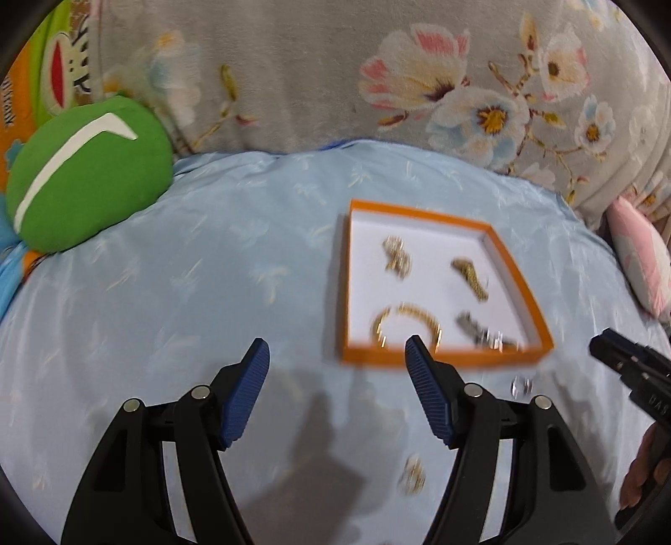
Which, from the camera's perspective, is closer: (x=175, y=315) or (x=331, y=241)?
(x=175, y=315)

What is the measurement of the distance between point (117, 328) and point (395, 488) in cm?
26.5

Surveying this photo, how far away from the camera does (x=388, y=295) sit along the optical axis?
24.9 centimetres

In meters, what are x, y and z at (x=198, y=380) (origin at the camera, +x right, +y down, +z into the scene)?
(-0.103, 0.081, 0.162)

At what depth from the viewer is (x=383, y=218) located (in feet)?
1.082

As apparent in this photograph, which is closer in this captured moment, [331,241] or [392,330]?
[392,330]

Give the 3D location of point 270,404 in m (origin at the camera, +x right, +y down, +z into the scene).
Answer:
(-0.045, 0.092, 0.159)

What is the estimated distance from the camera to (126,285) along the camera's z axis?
0.213 metres

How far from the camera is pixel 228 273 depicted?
0.248 meters

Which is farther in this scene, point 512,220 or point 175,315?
point 512,220

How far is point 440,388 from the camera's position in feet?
0.252

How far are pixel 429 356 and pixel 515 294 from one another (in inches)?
9.28

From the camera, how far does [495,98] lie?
32.3cm

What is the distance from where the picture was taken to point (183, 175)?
39.0 cm

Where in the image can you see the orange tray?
(435,359)

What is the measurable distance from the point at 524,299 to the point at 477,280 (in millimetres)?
63

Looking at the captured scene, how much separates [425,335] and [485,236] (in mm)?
210

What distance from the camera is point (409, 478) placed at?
0.409ft
